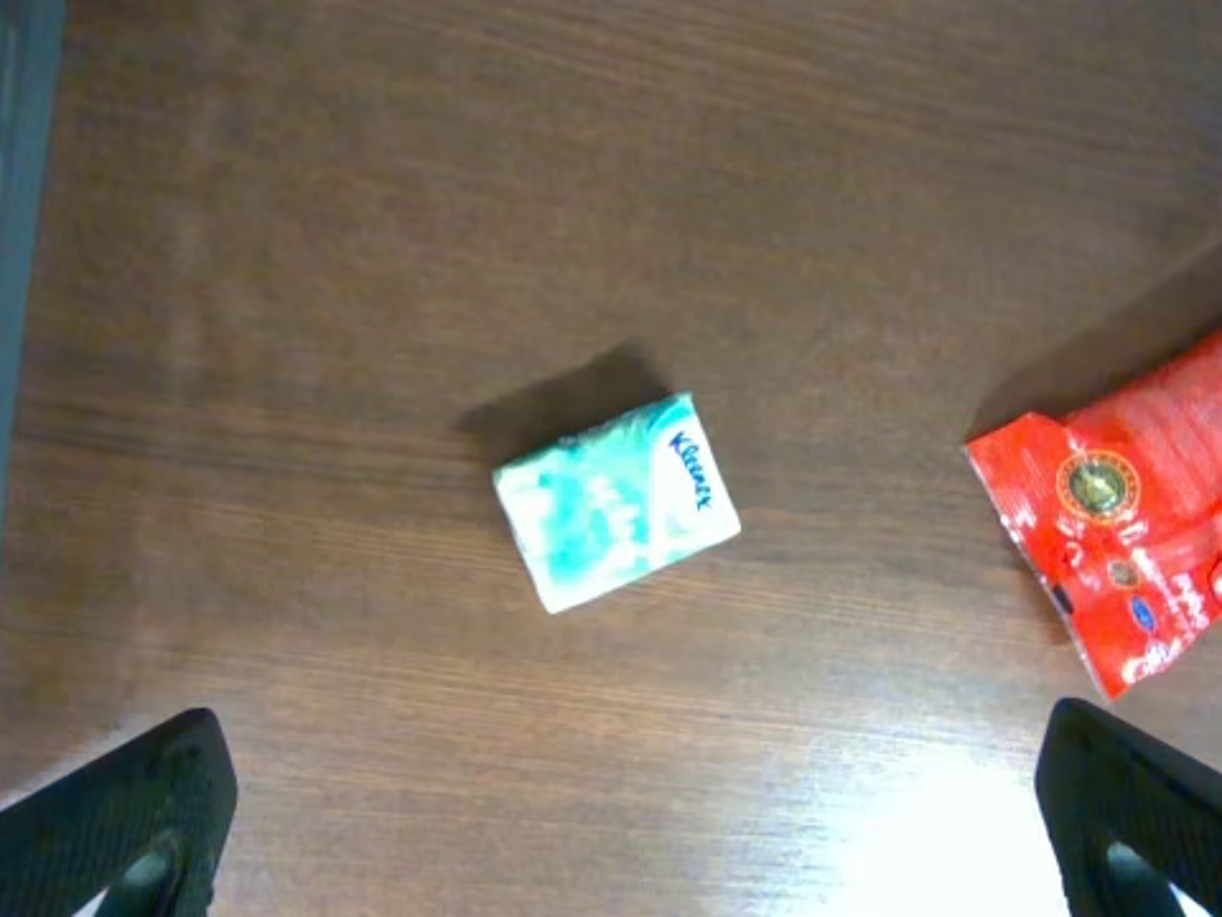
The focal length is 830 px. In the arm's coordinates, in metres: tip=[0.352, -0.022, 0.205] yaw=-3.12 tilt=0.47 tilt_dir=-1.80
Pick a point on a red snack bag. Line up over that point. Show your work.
Red snack bag: pixel (1167, 495)
Spot straight below the gripper: (567, 556)
Offset right in the image ≈ 0.227 m
Offset up in the image ≈ 0.022 m
Image right, in the arm's axes = (cos(yaw), sin(yaw)) = (cos(-3.12), sin(-3.12)) = (-1.000, -0.022)
Image up, in the arm's axes = (-sin(yaw), cos(yaw)) = (0.022, -1.000)
Move = offset right · image right + offset up · image up = 0.227 · (-1.000, -0.022) + 0.022 · (0.022, -1.000) = (-0.227, -0.027) m
Goal = tip + move = (0.352, -0.022) + (-0.227, -0.027) = (0.125, -0.049) m
Distance to move = √((-0.227)² + (-0.027)²) = 0.229 m
Already lined up (within 0.02 m)? 0.229 ≥ 0.02, so no
